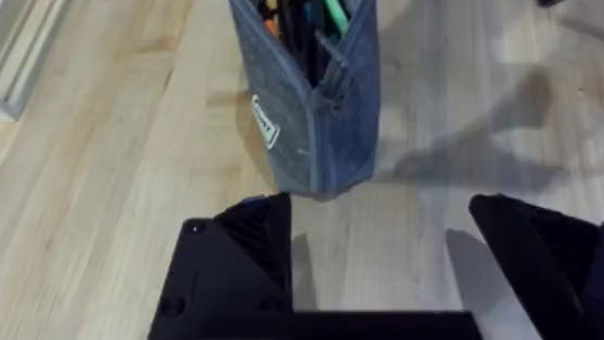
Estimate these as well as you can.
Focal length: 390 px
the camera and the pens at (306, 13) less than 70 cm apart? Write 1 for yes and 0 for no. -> 1
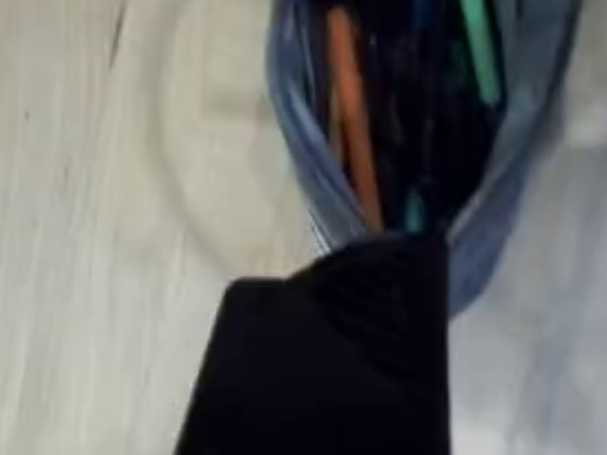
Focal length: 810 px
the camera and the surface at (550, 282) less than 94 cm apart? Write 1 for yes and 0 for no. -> 1
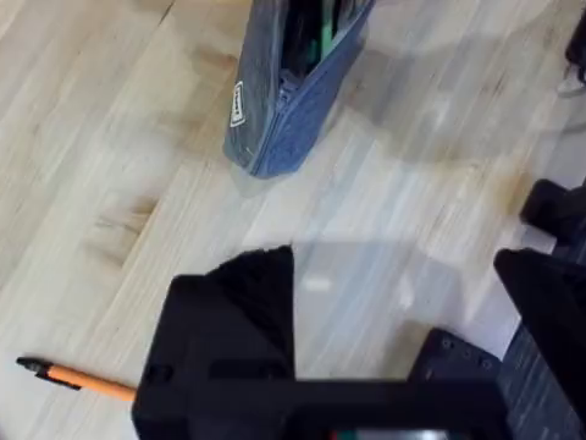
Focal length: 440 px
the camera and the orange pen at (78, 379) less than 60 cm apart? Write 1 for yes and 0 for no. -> 1
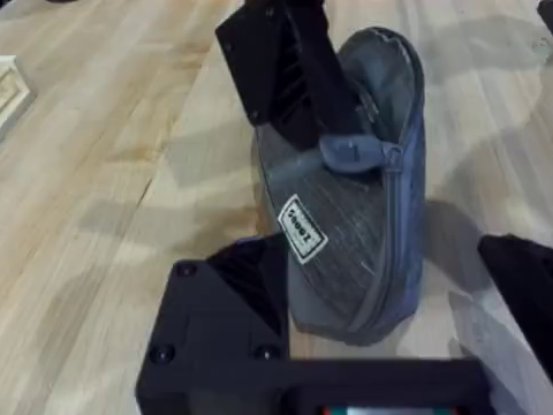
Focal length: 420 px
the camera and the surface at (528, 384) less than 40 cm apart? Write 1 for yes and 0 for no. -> 1
